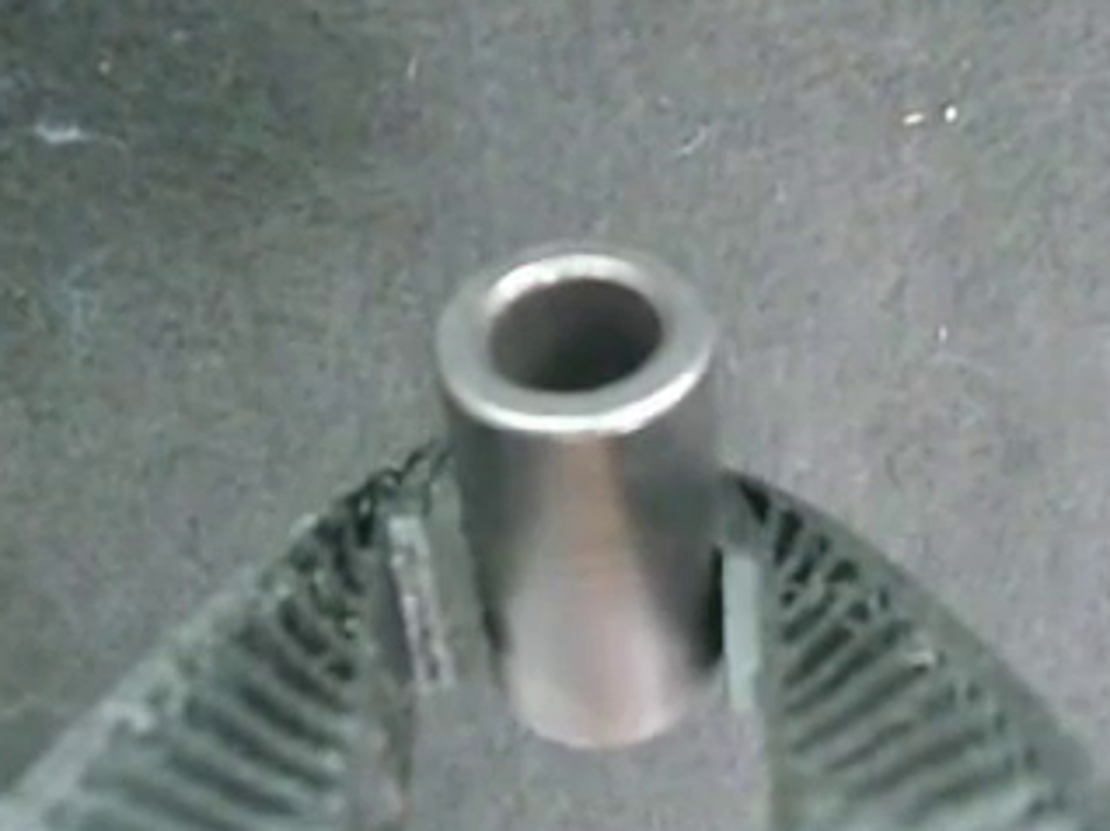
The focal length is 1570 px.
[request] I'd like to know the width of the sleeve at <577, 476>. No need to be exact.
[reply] 2 cm
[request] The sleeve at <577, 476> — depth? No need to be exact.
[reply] 10 cm
